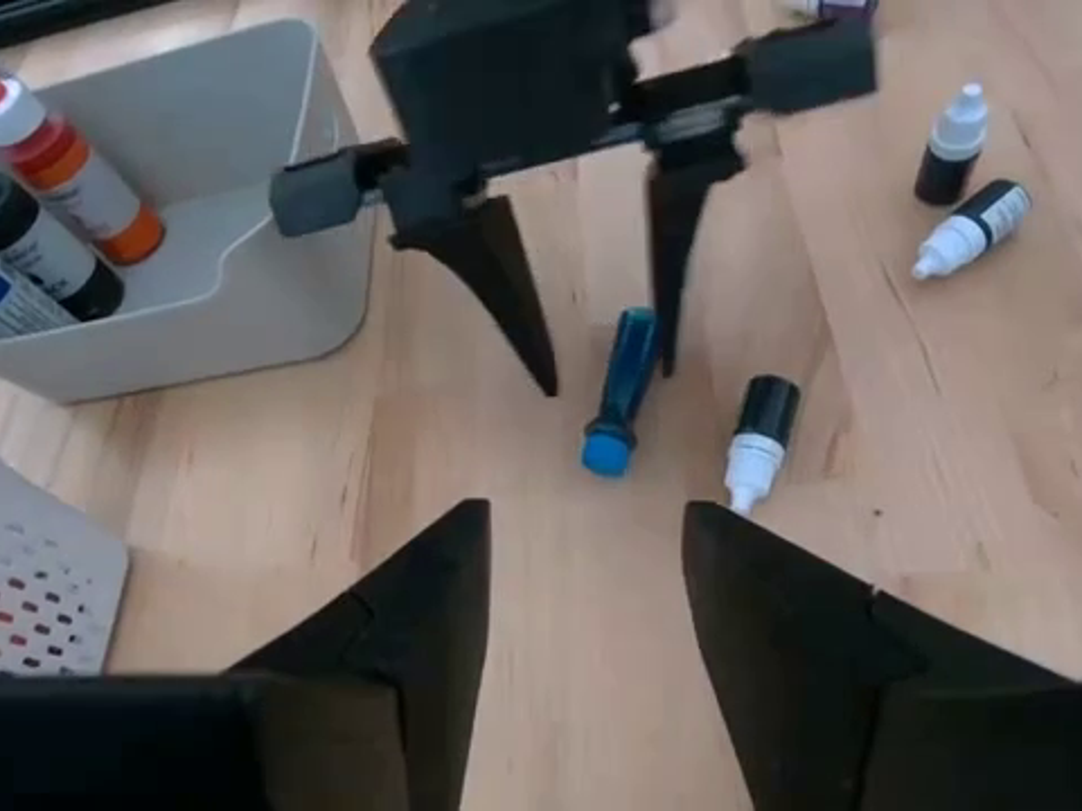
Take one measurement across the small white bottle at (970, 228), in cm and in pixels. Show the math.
Actual size: about 4.8 cm
Edges: (914, 268), (1025, 191)
Size in pixels = sqrt((1025 - 914)^2 + (268 - 191)^2) = 135 px
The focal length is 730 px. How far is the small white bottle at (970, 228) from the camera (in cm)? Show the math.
Distance from the camera = focal length * actual size / size in pixels = 730 * 4.8 / 135 = 26.0 cm
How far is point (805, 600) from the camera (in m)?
0.072
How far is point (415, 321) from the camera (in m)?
0.329
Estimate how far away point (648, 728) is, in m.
0.226
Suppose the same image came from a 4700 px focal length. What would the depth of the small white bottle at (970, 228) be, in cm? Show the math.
Distance from the camera = focal length * actual size / size in pixels = 4700 * 4.8 / 135 = 167.1 cm
